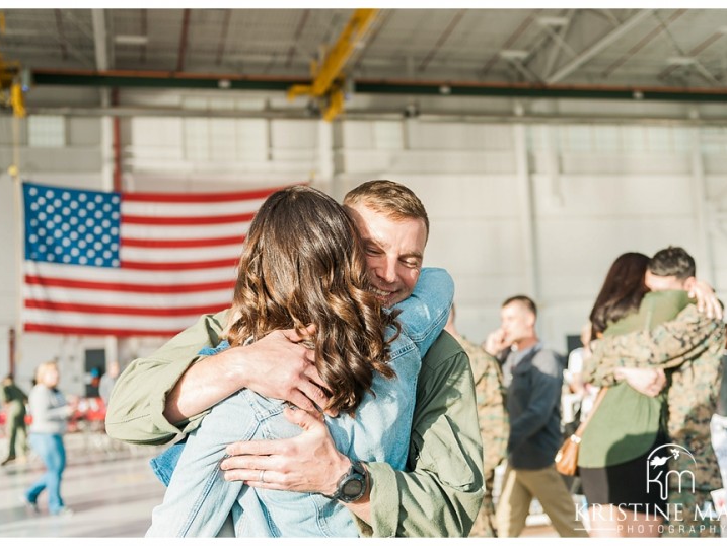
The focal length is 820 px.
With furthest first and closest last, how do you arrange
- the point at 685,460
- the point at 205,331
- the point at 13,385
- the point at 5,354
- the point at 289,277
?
the point at 5,354
the point at 13,385
the point at 685,460
the point at 205,331
the point at 289,277

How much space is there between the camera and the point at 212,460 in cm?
141

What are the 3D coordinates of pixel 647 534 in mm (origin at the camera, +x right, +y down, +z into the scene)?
(1131, 1040, 3233)

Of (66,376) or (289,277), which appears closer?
(289,277)

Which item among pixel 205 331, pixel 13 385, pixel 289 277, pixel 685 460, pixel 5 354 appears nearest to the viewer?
pixel 289 277

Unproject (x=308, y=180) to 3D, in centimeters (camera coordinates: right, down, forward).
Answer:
(-92, -157, 1383)

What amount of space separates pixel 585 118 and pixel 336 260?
1364cm

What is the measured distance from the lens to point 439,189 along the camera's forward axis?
49.9 feet

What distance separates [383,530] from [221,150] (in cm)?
1359

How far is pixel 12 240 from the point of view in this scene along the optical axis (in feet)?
46.3

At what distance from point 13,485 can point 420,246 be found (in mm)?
8749

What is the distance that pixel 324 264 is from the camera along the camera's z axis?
1383 millimetres

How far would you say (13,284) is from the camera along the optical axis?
1408 centimetres

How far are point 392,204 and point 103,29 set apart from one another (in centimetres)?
1112

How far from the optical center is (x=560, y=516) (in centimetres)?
468

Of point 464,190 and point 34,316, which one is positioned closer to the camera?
point 34,316

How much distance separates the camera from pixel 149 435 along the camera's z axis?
4.88 ft

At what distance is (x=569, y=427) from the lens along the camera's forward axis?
6.11 metres

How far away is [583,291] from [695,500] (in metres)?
12.8

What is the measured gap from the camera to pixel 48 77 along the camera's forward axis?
1111cm

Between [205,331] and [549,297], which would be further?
[549,297]

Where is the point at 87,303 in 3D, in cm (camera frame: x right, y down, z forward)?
(-391, 44, 1167)

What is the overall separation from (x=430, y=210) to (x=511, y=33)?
11.1 feet
